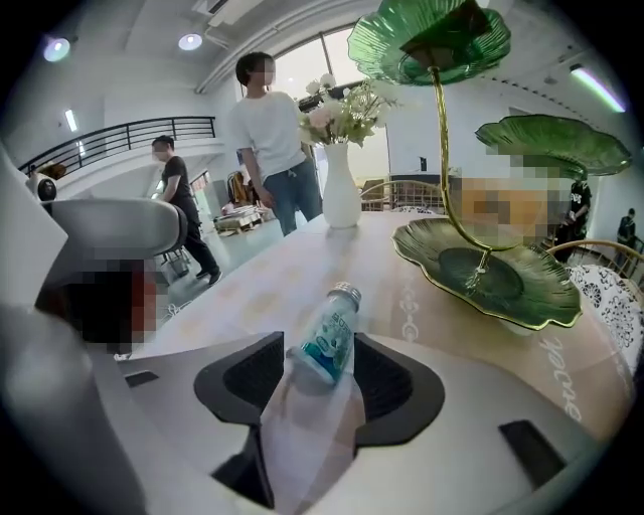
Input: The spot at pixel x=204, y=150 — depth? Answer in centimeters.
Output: Approx. 309.0 centimeters
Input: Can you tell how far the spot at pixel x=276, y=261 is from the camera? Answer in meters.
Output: Approx. 0.267 meters
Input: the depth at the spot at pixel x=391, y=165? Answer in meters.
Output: Approx. 2.401 meters
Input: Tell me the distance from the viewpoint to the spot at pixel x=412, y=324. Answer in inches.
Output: Approx. 4.8 inches
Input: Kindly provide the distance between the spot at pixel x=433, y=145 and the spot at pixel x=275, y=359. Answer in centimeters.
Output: Approx. 335.0 centimeters
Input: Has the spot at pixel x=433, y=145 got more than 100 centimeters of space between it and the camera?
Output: Yep
